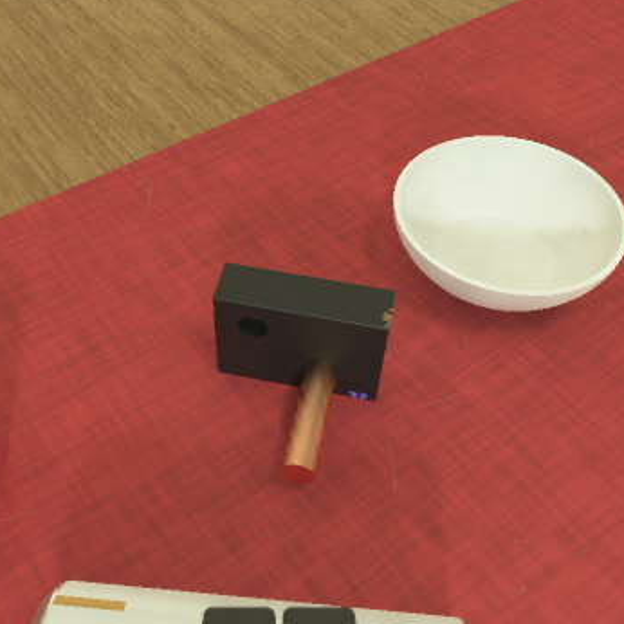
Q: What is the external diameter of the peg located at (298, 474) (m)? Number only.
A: 0.014
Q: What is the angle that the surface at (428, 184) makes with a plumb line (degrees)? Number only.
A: 31
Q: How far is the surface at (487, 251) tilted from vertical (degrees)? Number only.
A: 90
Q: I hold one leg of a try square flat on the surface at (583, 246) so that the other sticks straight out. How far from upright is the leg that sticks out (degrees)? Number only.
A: 50
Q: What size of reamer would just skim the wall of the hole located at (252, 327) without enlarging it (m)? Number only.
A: 0.012
